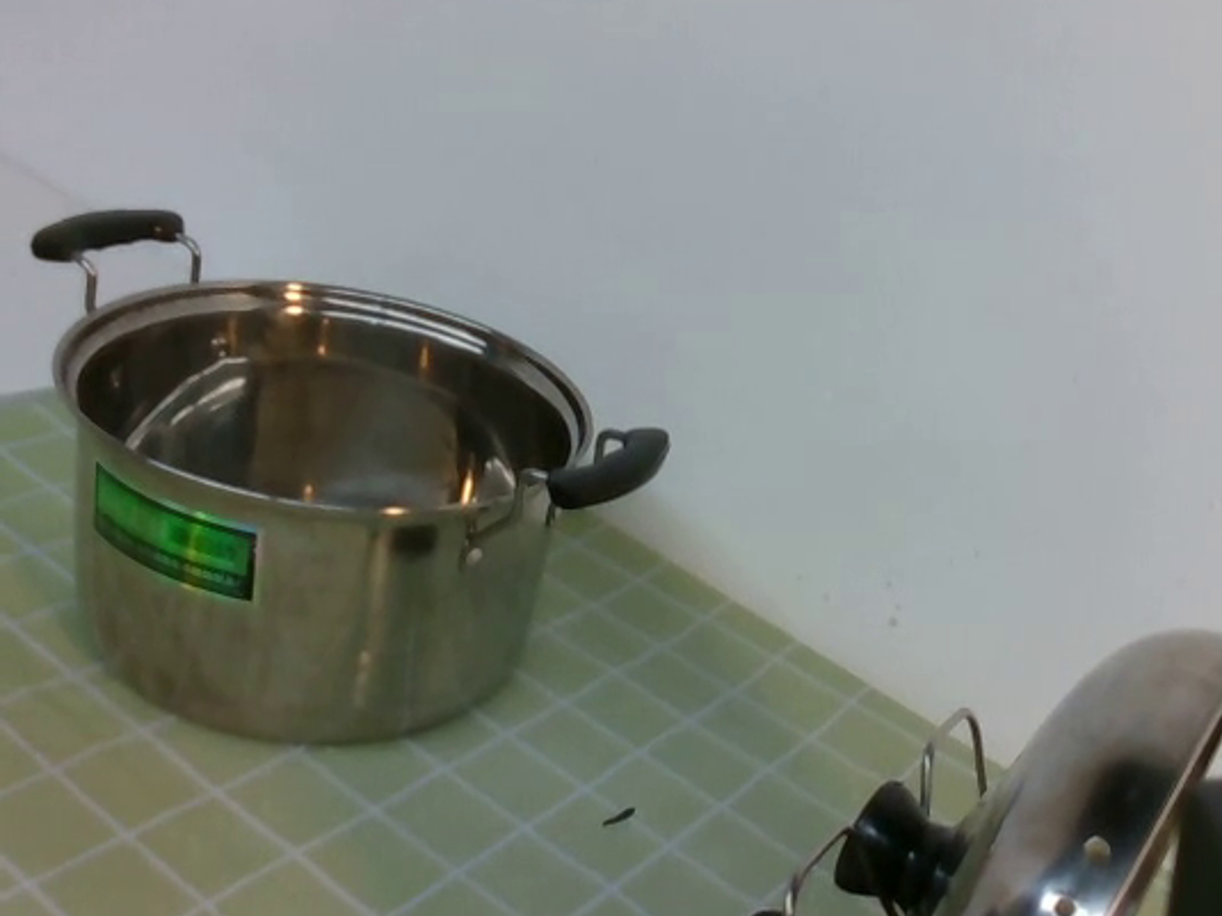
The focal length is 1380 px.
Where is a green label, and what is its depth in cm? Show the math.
Position in the image: (190, 547)
Endpoints: (95, 504), (254, 574)
Span in pixels = √((254 − 95)² + (574 − 504)²) = 174 px
Physical span ≈ 7.0 cm
Depth = focal length × physical span / span in pixels = 1380 × 7.0 / 174 = 55.5 cm
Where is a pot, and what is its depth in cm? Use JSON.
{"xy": [327, 476], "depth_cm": 71.8}
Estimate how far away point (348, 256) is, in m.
0.90
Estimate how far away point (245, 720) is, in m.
0.58
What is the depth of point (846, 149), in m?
0.68
